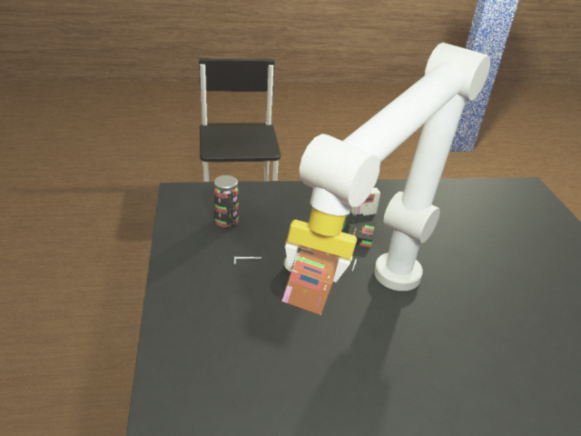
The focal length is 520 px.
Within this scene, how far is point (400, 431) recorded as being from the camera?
1.059m

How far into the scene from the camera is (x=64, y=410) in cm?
205.1

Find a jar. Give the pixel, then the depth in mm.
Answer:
[225, 201], 1498 mm

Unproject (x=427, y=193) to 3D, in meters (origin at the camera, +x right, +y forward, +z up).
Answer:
(0.326, 1.250, 0.060)

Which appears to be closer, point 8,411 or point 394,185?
point 394,185

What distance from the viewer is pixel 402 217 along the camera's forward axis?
4.223 ft

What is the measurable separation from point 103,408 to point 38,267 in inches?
38.20

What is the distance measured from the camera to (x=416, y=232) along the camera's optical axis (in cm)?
127.6

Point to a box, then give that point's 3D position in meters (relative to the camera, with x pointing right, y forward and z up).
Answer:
(361, 232), at (0.210, 1.545, -0.041)

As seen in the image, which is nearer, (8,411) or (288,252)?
(288,252)

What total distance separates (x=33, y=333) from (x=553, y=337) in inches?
82.40

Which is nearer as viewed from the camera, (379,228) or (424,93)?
(424,93)

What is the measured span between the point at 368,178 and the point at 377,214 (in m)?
0.785

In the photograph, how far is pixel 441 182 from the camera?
1.861m

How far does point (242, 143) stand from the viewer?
115.56 inches

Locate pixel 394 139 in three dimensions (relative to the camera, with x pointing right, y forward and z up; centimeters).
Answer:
(19.0, 95.9, 14.4)

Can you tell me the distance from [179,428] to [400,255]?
2.221 feet

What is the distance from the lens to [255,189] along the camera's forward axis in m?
1.746

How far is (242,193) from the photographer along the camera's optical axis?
1.723m
